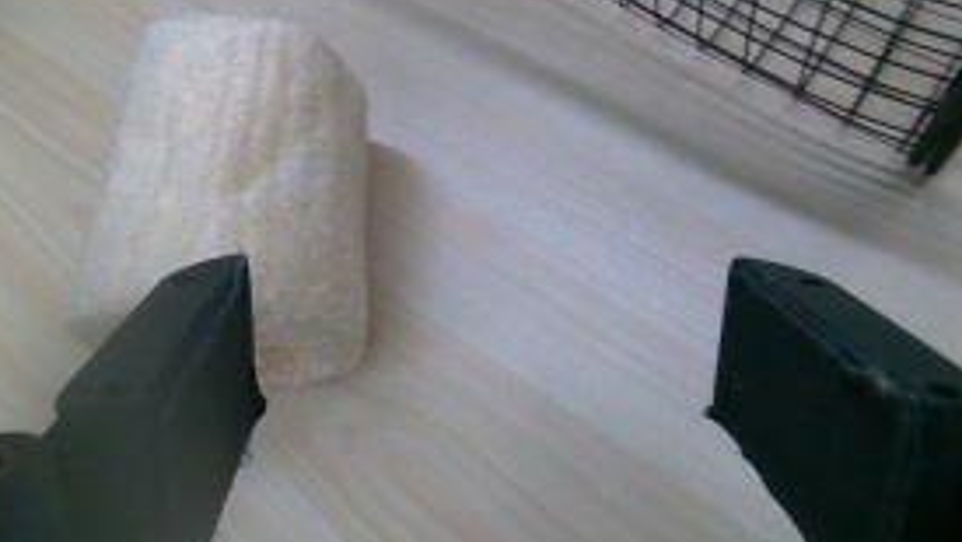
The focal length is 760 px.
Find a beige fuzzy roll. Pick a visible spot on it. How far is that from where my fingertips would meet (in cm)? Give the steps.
Where the fingertips would meet: pixel (478, 302), depth ~ 11.2 cm
Beige fuzzy roll: pixel (236, 180), depth ~ 16.2 cm
Forward = object depth - fingertip depth = 16.2 - 11.2 = 5.0 cm
Right of the fingertips ~ -4.8 cm
Down from the fingertips ~ -2.3 cm
Distance = sqrt(forward**2 + right**2 + down**2) = sqrt(5.0**2 + (-4.8)**2 + (-2.3)**2) = 7.3 cm
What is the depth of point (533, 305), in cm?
19.3
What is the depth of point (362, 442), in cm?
19.6
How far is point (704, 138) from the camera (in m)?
0.19
